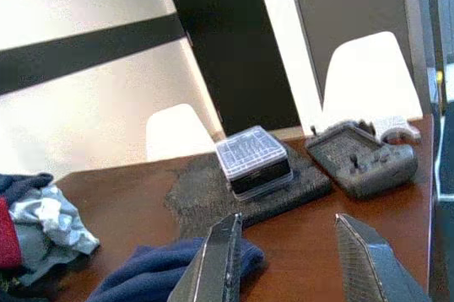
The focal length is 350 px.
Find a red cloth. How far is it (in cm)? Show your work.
Position in the image: (4, 242)
Endpoints: (6, 201), (6, 267)
Size in pixels = 267 - 201 = 66 px
Real size ≈ 8.1 cm
Distance from the camera = focal length × real size / size in pixels = 350 × 8.1 / 66 = 43.0 cm
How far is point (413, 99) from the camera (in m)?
1.102
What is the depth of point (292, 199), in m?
0.436
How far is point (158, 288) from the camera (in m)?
0.308
